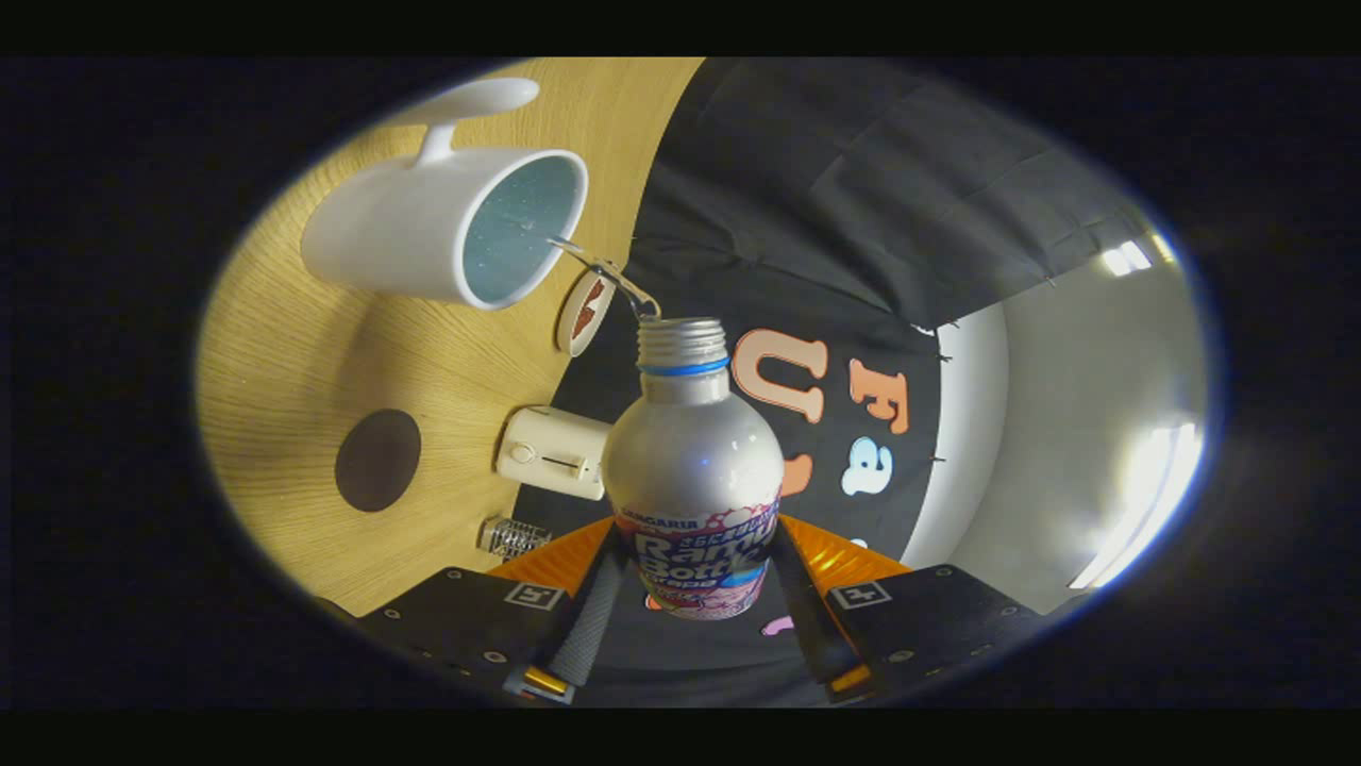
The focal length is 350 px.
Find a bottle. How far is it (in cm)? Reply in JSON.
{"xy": [692, 461], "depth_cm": 9.8}
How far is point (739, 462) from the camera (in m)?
0.102
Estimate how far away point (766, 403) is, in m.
0.812
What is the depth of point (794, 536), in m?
0.117
